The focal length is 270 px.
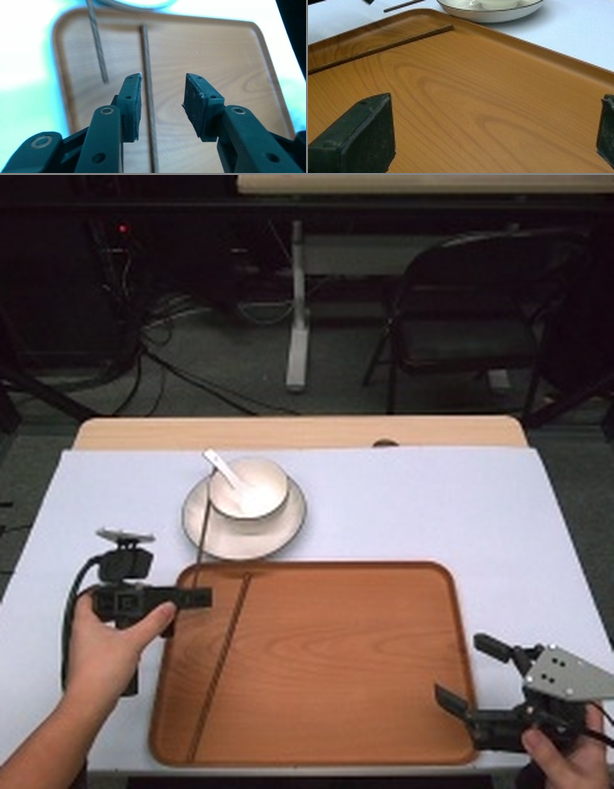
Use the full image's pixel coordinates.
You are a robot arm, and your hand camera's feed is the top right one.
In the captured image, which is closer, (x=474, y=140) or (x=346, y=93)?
(x=474, y=140)

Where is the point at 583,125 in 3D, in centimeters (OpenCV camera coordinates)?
(9.8, 3.1, 21.0)

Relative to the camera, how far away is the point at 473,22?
1.288ft

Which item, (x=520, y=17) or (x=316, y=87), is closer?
(x=316, y=87)

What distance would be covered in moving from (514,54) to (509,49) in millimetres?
13

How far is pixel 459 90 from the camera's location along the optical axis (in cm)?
26.7

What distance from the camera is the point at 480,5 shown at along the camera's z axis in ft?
1.41

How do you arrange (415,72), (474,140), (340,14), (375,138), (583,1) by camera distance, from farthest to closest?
(340,14) > (583,1) > (415,72) > (474,140) > (375,138)

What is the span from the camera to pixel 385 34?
397mm

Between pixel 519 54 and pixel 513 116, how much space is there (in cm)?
11.0

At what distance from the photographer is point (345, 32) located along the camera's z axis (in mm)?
394

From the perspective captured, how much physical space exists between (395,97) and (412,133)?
0.06m

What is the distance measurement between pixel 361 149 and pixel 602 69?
245mm

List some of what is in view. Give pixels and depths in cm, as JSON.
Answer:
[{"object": "brown wooden tray", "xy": [470, 116], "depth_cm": 23.2}, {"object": "plate", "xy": [492, 12], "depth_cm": 36.4}]

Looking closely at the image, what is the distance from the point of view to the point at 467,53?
1.082 feet

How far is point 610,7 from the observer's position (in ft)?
1.37

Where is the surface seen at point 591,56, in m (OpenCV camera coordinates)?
(0.150, -0.035, 0.304)

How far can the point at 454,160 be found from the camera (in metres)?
0.20
